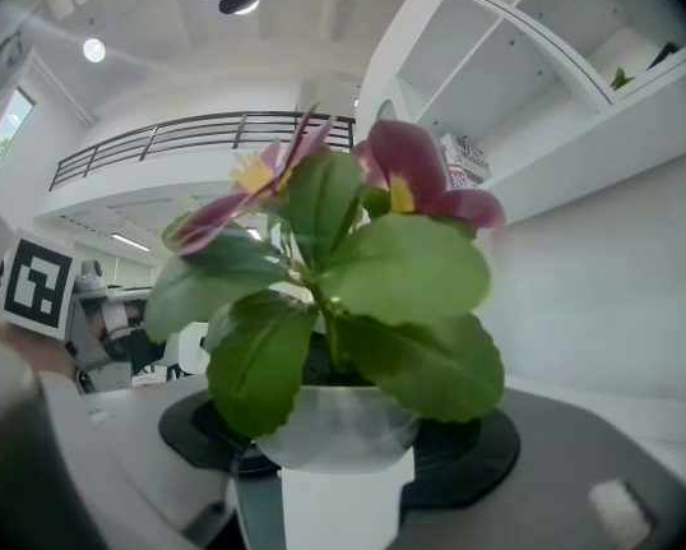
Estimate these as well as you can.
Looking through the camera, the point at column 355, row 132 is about 2.3 m away.
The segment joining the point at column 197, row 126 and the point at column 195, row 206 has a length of 1.2 m.
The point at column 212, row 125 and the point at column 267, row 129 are 0.8 m apart.
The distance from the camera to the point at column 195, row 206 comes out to 2.4 m.
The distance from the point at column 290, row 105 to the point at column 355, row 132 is 1.2 m.
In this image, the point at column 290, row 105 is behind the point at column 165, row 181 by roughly 0.8 m.
